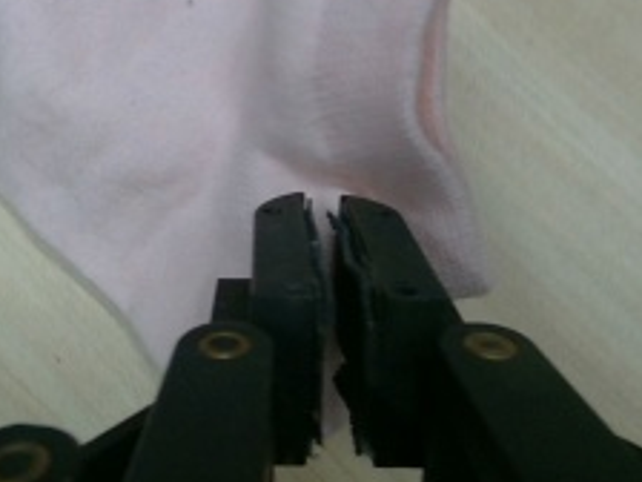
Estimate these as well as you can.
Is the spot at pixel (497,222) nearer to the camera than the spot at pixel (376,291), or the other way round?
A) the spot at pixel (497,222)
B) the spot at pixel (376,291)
B
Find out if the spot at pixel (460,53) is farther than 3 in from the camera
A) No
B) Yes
B
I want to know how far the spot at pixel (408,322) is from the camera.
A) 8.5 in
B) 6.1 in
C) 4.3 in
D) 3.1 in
D
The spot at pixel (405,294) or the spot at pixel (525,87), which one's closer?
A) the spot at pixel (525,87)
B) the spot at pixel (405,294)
B
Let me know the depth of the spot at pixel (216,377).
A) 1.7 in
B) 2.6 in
B
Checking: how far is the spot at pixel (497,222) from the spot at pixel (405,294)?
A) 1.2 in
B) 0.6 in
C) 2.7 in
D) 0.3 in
C
